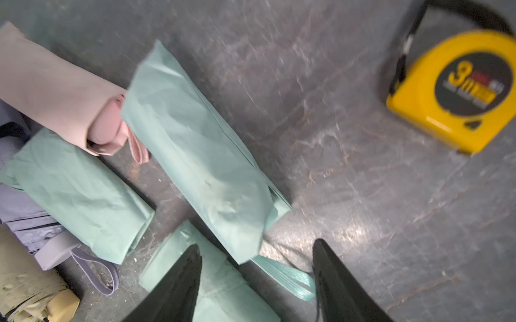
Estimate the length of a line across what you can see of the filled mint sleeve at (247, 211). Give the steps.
True span ≈ 24.3 cm
Endpoints: (135, 71), (314, 296)
Apparent span = √((314 - 135)² + (296 - 71)²) = 288 px
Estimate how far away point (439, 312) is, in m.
0.14
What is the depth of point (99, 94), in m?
0.17
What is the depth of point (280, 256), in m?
0.17
